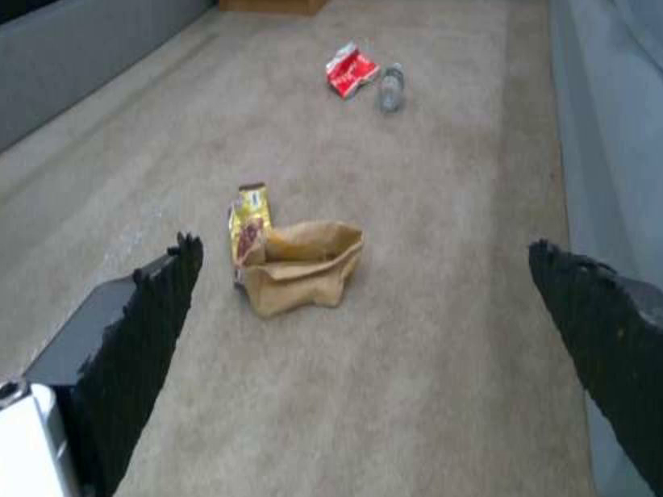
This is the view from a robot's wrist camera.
The camera sees the gold-brown snack wrapper at [248, 222] at a depth of 27.5in.
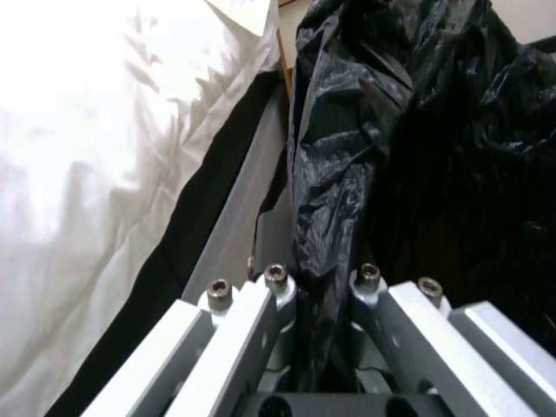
The camera sees point [194, 273] at a depth of 20.8in.
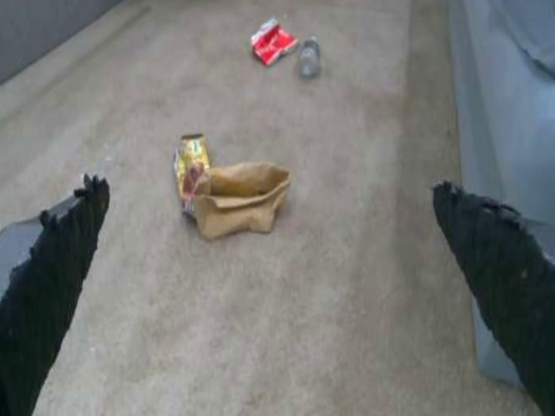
The camera sees point [150, 26] at a depth of 53.7in.
